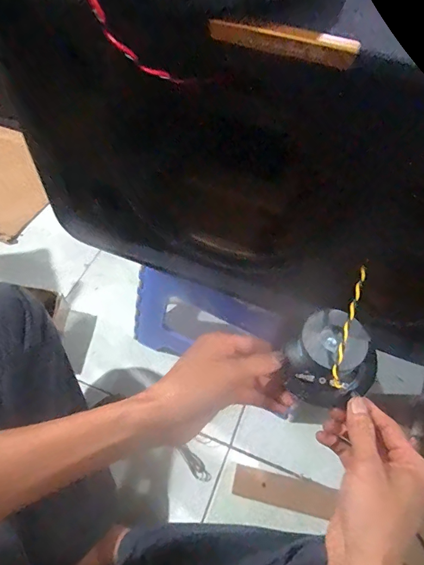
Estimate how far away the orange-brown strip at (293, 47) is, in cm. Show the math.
Edge pixels: (208, 22), (356, 57)
Real size ~ 8.1 cm
Apparent size = sqrt((356 - 208)**2 + (57 - 22)**2) = 152 px
Focal length ~ 390 px
Distance from the camera = focal length * real size / apparent size = 390 * 8.1 / 152 = 20.8 cm
